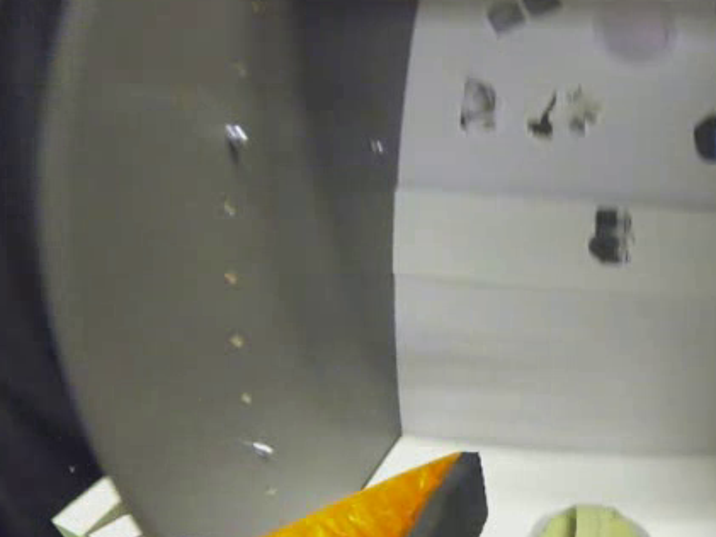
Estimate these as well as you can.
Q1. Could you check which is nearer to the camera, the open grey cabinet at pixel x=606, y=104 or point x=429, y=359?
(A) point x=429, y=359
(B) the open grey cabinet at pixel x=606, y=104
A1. B

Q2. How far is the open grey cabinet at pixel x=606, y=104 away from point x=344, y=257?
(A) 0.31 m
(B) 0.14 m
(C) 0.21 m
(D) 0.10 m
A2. C

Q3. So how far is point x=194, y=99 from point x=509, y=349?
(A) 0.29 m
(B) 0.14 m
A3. A

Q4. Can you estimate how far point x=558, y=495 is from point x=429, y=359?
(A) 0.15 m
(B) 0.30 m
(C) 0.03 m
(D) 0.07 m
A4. A

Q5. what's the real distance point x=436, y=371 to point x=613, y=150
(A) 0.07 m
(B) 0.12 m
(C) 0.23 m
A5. C

